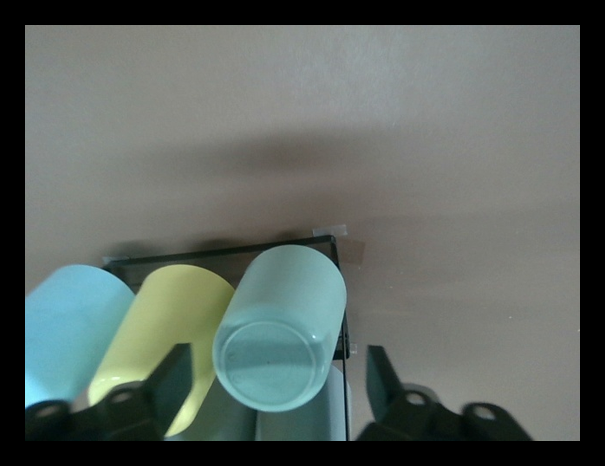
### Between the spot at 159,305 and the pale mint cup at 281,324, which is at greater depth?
That's the spot at 159,305.

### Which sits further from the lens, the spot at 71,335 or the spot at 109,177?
The spot at 109,177 is further away.

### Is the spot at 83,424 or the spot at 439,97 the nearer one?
The spot at 83,424 is in front.

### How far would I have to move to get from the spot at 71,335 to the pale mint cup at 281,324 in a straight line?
Approximately 139 millimeters.

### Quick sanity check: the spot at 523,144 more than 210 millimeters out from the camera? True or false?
True.

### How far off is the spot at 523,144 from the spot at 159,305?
My estimate is 296 millimeters.

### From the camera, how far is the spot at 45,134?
I'd estimate 287 millimeters.

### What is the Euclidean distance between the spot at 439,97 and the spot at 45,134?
Roughly 331 millimeters.

